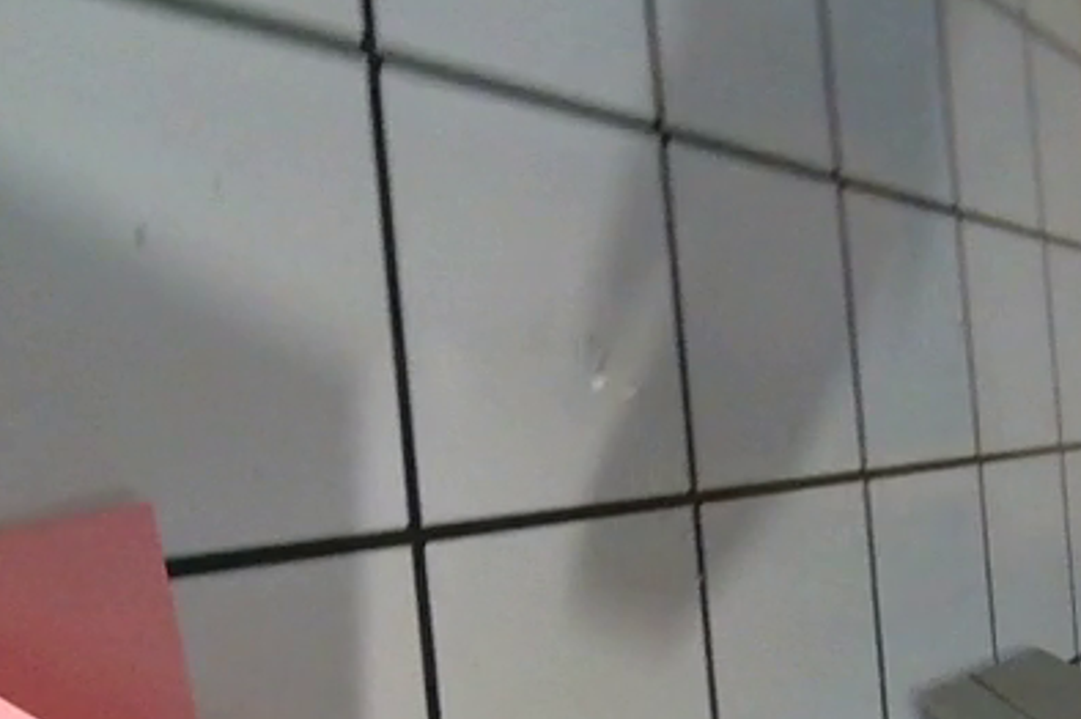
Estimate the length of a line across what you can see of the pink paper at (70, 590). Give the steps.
Real size ≈ 3.4 cm
Edges: (7, 697), (119, 509)
Size in the image = √((119 − 7)² + (697 − 509)²) = 219 px
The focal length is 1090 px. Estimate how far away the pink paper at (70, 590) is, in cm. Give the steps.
Depth = focal length × real size / size in the image = 1090 × 3.4 / 219 = 16.9 cm
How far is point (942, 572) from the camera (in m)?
0.408
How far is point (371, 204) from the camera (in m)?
0.222
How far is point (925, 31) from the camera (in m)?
0.424
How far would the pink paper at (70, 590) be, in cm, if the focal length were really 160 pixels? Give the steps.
Depth = focal length × real size / size in the image = 160 × 3.4 / 219 = 2.5 cm
